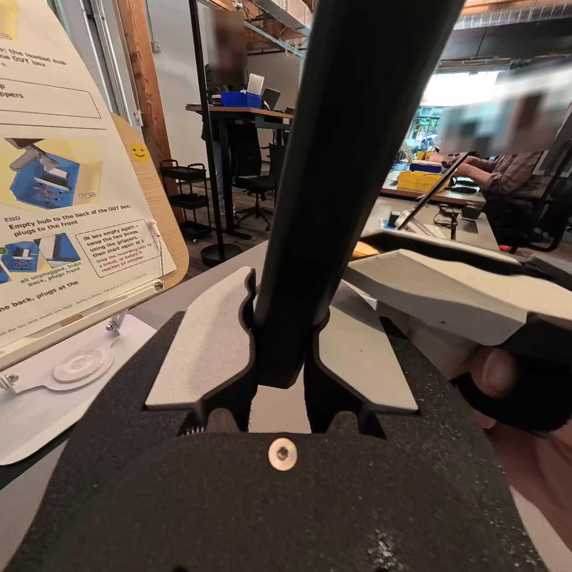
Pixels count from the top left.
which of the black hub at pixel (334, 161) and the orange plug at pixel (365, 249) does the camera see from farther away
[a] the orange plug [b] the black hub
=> a
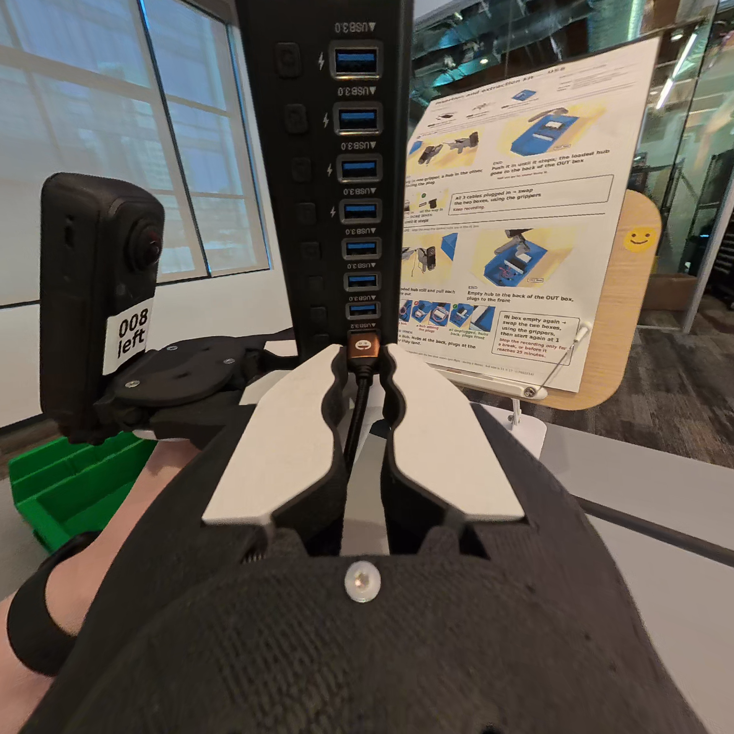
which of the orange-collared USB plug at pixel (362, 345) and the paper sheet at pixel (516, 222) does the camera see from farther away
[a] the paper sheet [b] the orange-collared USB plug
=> a
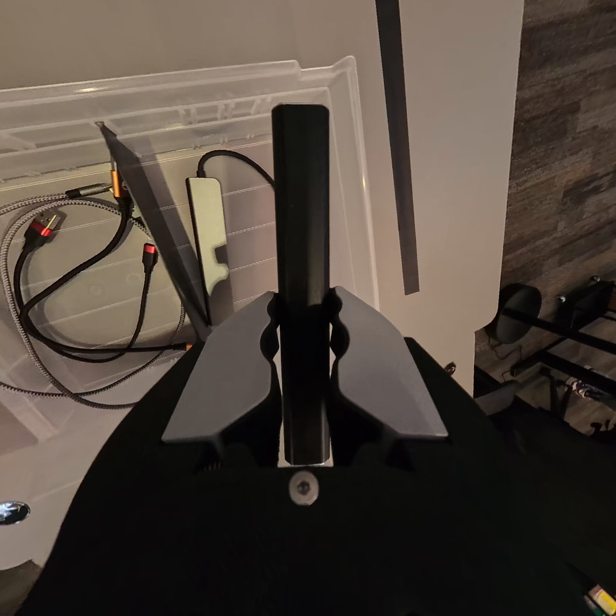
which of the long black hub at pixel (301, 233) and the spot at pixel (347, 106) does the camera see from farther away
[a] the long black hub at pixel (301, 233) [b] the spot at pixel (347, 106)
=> b
